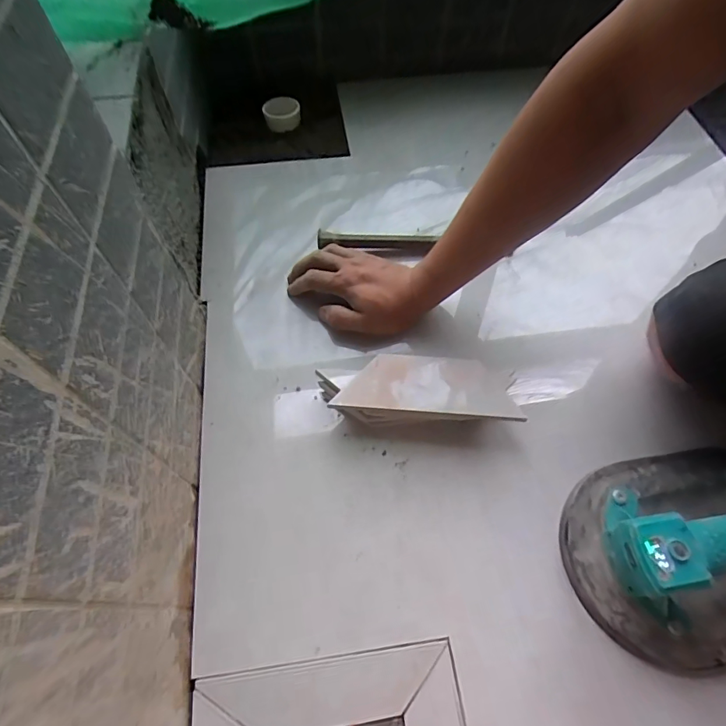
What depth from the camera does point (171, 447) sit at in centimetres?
37.3

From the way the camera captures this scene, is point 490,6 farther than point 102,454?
Yes

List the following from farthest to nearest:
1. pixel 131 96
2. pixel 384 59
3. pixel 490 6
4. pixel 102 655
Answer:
pixel 384 59 > pixel 490 6 > pixel 131 96 > pixel 102 655

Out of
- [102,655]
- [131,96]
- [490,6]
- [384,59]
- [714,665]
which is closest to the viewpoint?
[102,655]

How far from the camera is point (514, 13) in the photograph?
70.6 cm

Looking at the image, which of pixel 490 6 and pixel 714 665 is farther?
pixel 490 6

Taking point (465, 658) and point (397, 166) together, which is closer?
point (465, 658)

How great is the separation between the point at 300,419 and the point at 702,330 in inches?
14.83

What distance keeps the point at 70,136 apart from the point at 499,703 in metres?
0.48

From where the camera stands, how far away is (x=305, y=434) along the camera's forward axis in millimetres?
444

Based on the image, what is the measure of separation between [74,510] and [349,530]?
240mm

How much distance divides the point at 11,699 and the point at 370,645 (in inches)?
9.99

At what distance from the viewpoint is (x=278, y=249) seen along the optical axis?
0.92m

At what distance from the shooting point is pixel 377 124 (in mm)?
743

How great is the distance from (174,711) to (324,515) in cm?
17.3

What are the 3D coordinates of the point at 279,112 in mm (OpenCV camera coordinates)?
(-125, -377, 677)

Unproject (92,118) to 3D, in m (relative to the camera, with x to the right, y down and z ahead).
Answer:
(-0.179, -0.161, 0.298)

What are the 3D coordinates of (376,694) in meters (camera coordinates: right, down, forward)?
(0.011, 0.255, 0.347)

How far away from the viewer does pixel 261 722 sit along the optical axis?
34.0 cm

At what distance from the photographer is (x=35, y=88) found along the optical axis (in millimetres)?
236

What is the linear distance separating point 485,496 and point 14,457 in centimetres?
36.7

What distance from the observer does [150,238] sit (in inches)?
14.77

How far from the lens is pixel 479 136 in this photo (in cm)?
92.4
